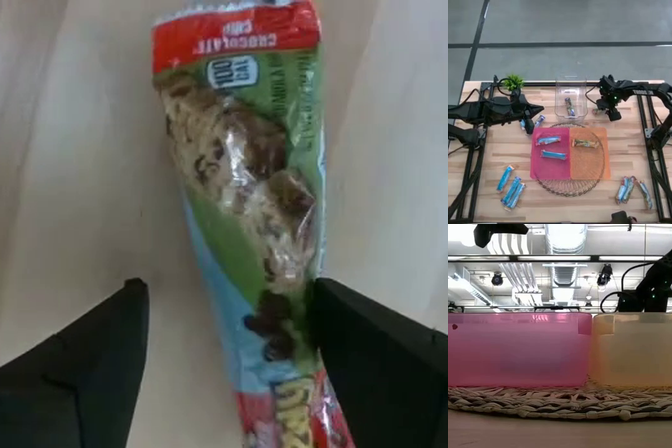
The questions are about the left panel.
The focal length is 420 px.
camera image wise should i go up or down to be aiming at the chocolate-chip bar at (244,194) That's a move up.
